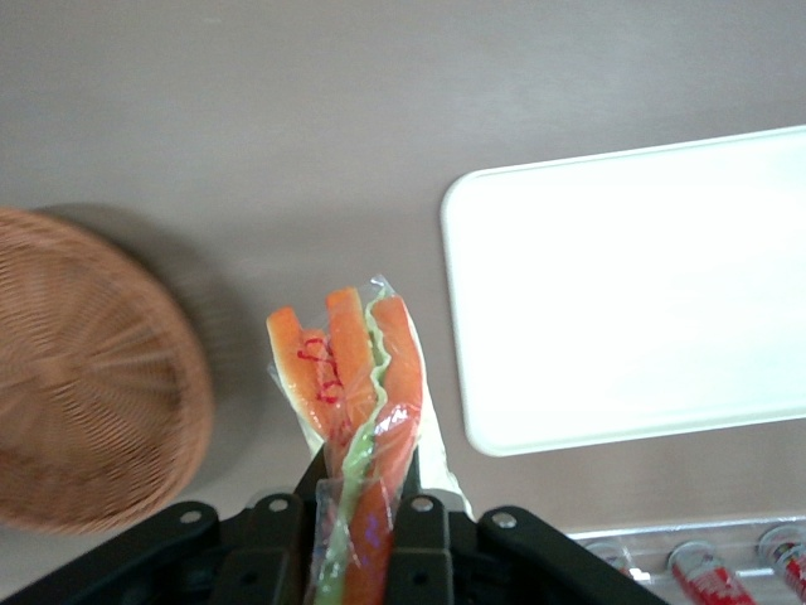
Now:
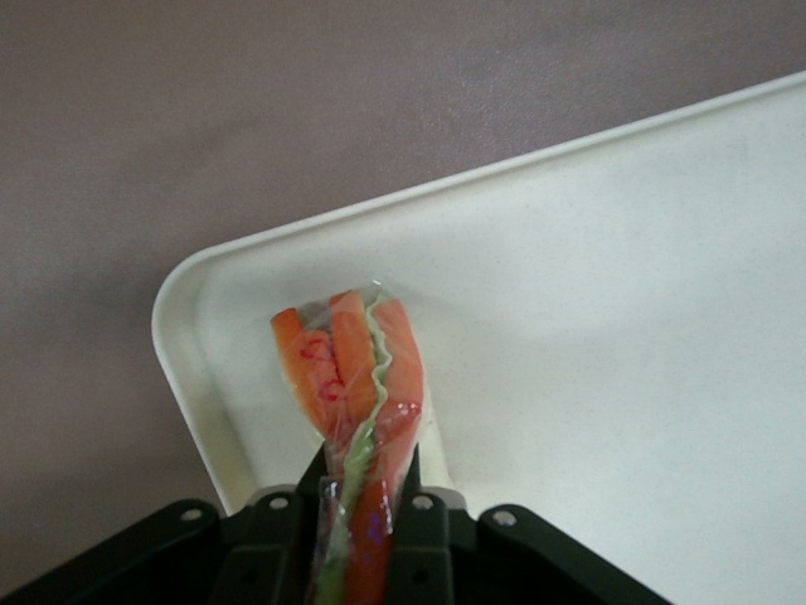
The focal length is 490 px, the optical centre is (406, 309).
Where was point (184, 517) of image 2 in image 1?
on the gripper
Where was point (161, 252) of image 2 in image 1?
[453, 167]
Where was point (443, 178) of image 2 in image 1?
[591, 153]
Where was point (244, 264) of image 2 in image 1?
[491, 179]
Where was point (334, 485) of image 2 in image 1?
on the gripper
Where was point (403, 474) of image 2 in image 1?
on the gripper
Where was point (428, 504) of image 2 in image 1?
on the gripper
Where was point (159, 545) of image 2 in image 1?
on the gripper
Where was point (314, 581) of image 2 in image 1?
on the gripper
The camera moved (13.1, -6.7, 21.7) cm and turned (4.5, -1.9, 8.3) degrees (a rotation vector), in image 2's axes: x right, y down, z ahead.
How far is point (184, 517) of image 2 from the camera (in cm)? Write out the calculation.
Match in image 1: it moves with the camera, so can't triangulate
Estimated depth ≈ 10.9 cm
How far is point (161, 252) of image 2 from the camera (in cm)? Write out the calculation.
Match in image 1: (453, 167)
Lens distortion: small
With the camera's turn undone = (453, 167) rotated by (-4.5, 1.9, -8.3) degrees = (450, 201)
Shift in x = 450 - 161 = 289 px
Pixels from centre = 450 - 406 = 44 px
Depth = (focal length · move right - pixels from centre · move ahead) / shift = (490 · 13.1 - 44 · 21.7) / 289 = (6419 - 954.8) / 289 = 5464.2 / 289 = 18.9 cm
